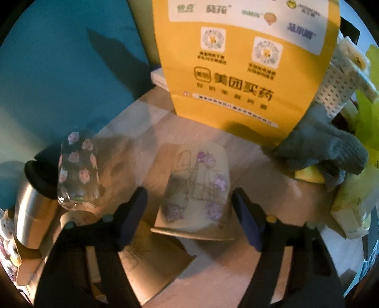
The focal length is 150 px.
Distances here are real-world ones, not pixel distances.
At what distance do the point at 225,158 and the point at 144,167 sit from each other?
0.108 m

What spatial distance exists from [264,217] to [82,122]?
258mm

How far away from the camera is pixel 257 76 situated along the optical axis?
0.317 ft

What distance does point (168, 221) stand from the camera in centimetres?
9.2

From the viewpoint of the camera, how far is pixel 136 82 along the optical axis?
0.757ft

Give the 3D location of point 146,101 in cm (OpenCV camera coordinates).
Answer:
(-7.6, -9.3, 24.2)

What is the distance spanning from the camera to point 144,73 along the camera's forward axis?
0.774 feet

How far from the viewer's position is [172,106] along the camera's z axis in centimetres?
22.7

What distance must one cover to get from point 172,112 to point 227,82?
12.1cm

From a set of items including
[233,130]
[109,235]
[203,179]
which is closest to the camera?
[109,235]

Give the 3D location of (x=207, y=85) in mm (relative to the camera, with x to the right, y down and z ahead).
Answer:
(18, -68, 133)

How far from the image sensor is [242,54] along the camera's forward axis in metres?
0.088

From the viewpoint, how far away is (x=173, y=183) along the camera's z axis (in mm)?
113

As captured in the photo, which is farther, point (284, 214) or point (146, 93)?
point (146, 93)

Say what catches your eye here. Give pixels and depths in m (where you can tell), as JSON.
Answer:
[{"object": "steel tumbler", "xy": [31, 213]}, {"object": "cream paper cup", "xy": [199, 187], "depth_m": 0.104}, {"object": "yellow paper bag", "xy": [244, 71], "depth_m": 0.099}]

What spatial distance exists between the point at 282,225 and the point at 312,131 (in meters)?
0.126

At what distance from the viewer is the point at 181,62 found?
4.75 inches

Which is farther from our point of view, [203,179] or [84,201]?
[84,201]
